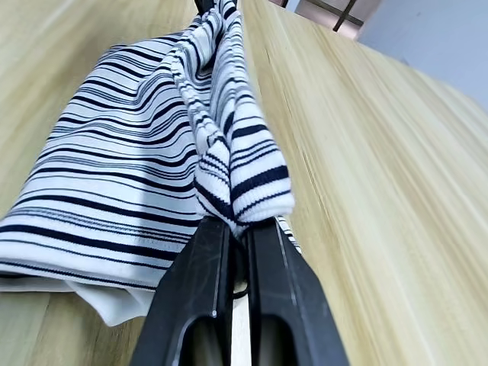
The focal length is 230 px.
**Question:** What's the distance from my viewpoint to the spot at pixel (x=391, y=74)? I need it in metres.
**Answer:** Roughly 0.532 metres.

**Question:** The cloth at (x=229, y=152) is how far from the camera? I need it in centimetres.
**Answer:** Roughly 8.3 centimetres.

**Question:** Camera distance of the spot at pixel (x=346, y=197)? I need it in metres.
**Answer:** Roughly 0.219 metres.

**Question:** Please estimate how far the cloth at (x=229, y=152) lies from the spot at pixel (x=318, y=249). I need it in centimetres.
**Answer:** Roughly 12.1 centimetres.

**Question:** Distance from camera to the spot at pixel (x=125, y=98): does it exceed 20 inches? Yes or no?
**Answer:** No.

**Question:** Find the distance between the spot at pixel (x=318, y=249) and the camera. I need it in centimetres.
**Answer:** Roughly 17.2 centimetres.

